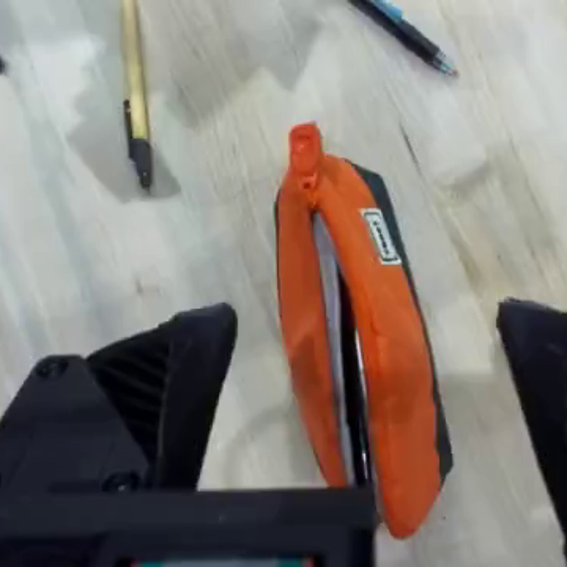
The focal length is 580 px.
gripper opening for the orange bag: 8.1cm.
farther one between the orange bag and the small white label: The small white label.
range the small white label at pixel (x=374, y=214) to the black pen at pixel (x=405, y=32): 13.9cm.
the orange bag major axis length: 22.3cm.
